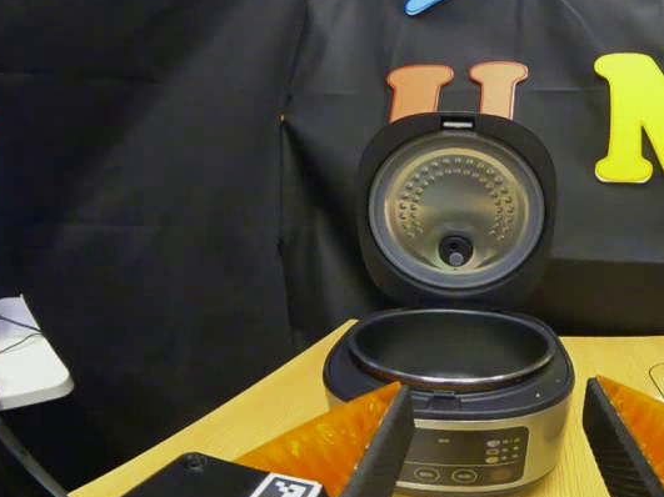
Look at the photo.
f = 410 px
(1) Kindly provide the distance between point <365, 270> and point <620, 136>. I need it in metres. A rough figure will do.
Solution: 0.64 m
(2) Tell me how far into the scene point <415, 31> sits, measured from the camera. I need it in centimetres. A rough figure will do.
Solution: 82 cm
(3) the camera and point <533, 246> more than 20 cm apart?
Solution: Yes
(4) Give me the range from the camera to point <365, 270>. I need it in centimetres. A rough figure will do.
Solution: 92 cm
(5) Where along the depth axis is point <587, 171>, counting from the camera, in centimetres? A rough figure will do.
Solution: 61 cm
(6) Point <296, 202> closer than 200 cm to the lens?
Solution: Yes
